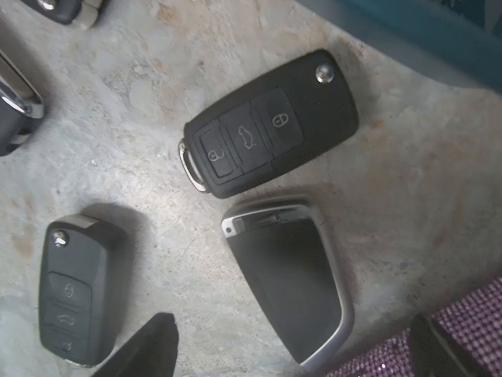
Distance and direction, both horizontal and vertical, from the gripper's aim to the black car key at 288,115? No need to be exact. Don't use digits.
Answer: Left: two millimetres and up: fifty-five millimetres.
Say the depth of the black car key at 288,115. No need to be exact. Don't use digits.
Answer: One hundred three millimetres.
